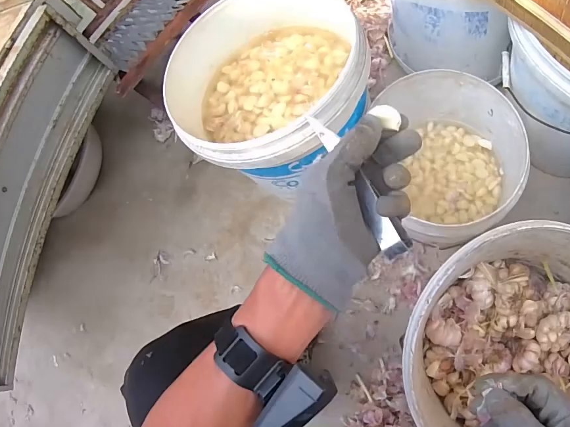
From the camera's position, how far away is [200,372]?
29.0cm

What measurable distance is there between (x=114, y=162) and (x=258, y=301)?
96.0 cm

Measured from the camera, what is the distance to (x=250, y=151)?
53.1 centimetres

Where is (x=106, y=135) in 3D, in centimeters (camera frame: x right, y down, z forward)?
(-55.4, -24.8, 114.3)

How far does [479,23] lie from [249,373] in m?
0.657

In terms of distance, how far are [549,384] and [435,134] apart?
1.811ft

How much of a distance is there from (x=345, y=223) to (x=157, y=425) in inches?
8.54

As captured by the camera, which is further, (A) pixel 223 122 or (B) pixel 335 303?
(A) pixel 223 122

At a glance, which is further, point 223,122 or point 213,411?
point 223,122

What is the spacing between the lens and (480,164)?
0.680 meters

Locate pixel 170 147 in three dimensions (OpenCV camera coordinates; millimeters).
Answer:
(-306, -176, 1032)

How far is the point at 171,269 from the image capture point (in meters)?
0.938

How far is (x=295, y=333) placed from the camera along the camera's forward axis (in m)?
0.290

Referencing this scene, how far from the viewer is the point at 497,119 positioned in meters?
0.586

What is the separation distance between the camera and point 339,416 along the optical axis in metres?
0.727

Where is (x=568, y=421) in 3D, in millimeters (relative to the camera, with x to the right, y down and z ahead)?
(221, 163, 229)

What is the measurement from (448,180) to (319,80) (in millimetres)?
294

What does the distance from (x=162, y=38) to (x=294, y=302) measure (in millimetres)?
752

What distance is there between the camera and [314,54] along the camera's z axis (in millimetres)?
665

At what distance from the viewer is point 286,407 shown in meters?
0.266
